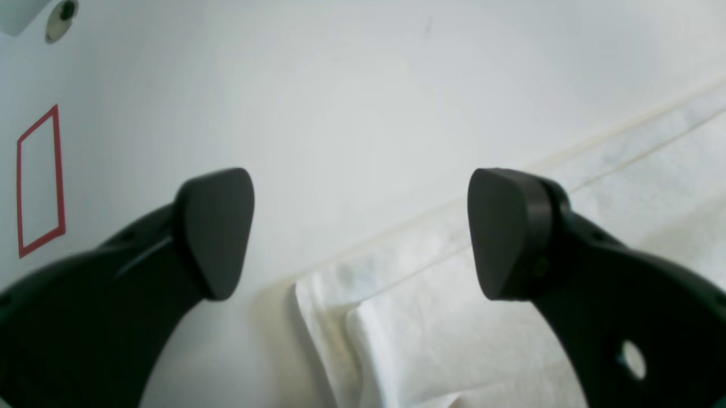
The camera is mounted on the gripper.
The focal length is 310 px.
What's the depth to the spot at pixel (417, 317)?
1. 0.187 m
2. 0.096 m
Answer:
1
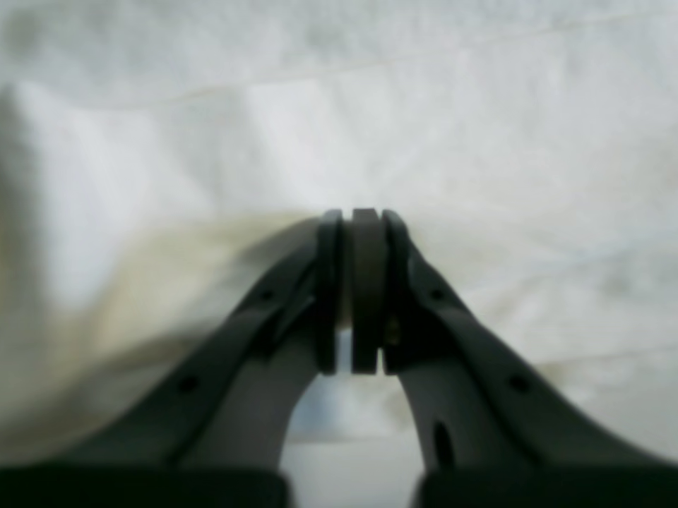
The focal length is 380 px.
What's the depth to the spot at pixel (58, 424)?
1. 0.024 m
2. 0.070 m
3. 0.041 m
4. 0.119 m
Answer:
4
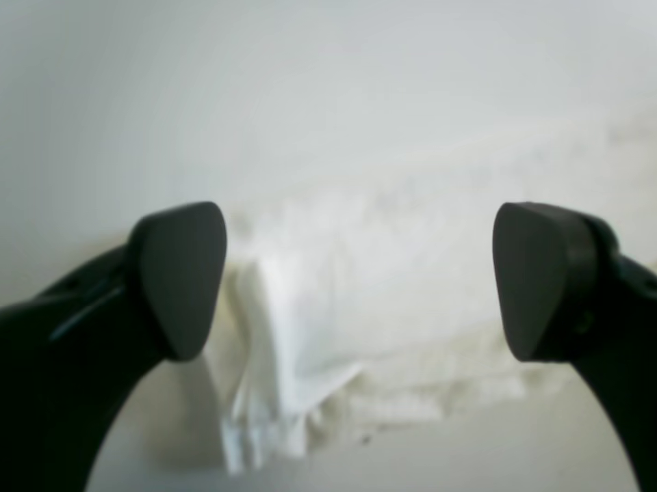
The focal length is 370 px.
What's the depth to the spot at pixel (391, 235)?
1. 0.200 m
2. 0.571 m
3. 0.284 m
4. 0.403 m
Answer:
1
